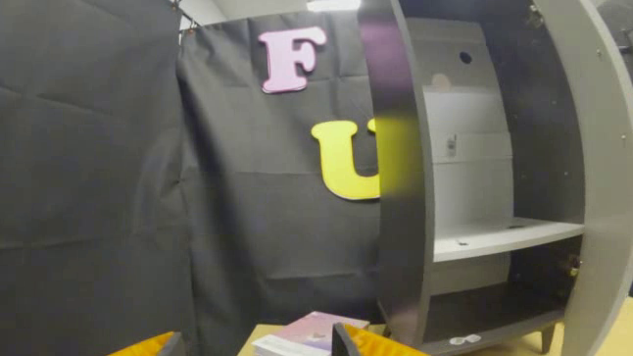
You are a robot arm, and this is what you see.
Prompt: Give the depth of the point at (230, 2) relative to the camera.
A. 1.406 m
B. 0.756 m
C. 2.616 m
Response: C. 2.616 m

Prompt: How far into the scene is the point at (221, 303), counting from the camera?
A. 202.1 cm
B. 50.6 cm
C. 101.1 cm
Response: C. 101.1 cm

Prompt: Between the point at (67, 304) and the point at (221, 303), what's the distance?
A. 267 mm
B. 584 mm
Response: B. 584 mm

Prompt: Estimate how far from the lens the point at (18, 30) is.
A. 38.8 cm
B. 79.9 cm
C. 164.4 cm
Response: A. 38.8 cm

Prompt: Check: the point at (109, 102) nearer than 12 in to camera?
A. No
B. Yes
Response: A. No

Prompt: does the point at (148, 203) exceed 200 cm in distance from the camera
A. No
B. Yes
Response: A. No

